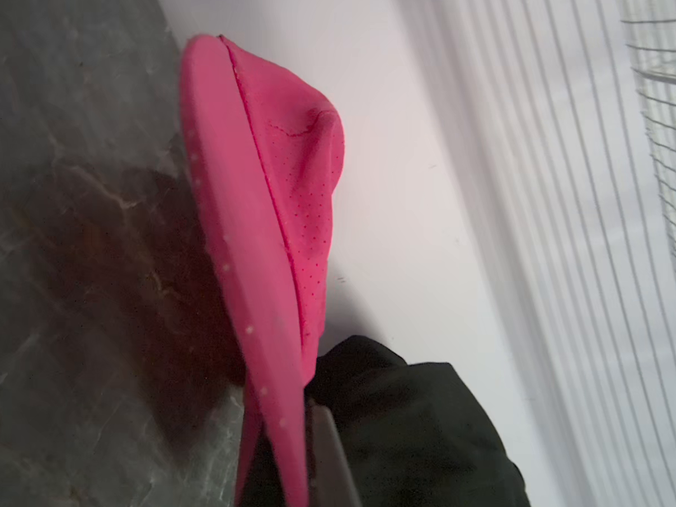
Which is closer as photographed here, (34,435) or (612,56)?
(34,435)

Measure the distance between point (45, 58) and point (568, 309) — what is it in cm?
41.2

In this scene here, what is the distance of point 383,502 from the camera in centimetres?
22.0

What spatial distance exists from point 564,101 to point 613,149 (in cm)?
4.9

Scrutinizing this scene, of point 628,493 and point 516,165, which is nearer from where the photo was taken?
point 516,165

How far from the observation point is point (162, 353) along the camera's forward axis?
186mm

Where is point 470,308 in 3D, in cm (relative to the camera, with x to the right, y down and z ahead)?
(11.5, 4.4, 36.6)

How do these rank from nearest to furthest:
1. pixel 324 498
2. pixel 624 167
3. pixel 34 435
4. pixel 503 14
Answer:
pixel 324 498, pixel 34 435, pixel 503 14, pixel 624 167

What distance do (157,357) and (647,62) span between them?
1.174ft

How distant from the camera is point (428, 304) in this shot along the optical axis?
366 millimetres

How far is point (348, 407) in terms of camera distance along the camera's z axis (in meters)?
0.242

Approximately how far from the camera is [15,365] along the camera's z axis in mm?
122

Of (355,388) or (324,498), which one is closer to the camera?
(324,498)

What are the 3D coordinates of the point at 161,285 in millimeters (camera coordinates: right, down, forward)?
(-97, 16, 197)

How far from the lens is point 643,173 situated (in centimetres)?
30.8

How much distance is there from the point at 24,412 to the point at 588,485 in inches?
18.97

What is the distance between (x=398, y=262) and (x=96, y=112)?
0.262 meters

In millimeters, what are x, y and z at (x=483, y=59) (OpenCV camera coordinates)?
(108, -139, 294)

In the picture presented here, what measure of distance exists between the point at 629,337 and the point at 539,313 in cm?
7.0

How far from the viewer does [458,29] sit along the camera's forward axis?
0.943ft

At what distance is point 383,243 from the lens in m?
0.348

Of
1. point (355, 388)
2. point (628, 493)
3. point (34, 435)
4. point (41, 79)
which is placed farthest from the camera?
point (628, 493)

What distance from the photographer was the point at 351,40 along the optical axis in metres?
0.293
